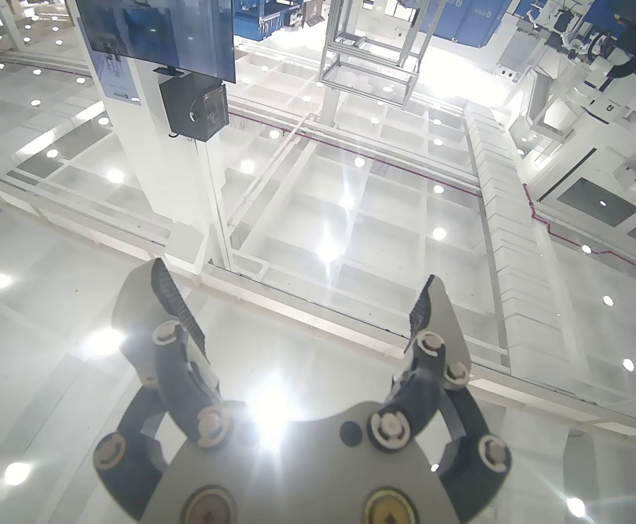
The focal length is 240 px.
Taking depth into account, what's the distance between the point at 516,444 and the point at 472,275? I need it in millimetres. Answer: about 2193 millimetres
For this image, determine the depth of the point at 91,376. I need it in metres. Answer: about 2.466 metres
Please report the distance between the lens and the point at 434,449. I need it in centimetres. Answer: about 240.9 centimetres
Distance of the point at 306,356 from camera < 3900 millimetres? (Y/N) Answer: Y
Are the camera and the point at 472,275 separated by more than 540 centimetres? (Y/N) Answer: N
